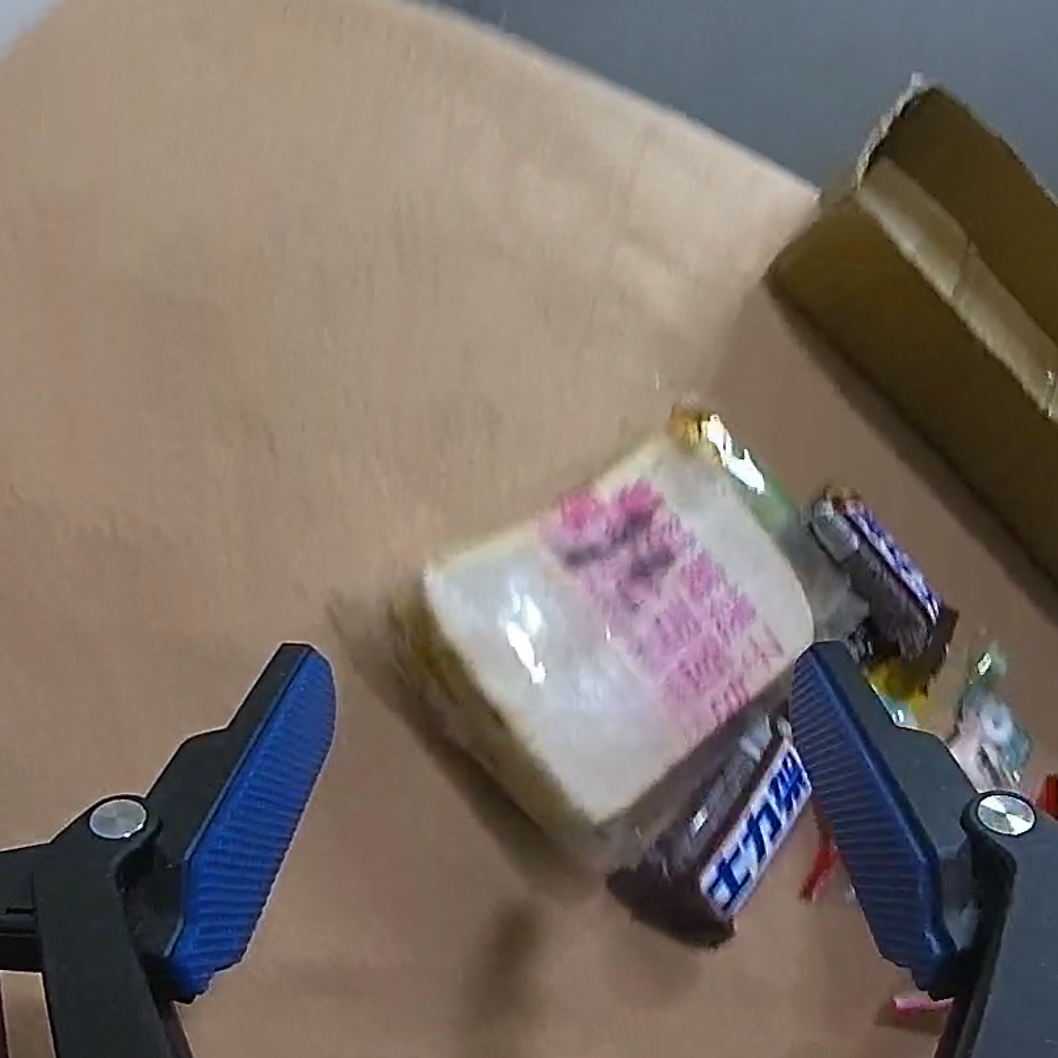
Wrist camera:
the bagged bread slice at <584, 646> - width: 7.2 centimeters
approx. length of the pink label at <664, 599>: 7.2 centimeters
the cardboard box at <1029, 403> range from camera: 27.2 centimeters
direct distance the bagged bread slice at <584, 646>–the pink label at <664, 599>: 2.5 centimeters
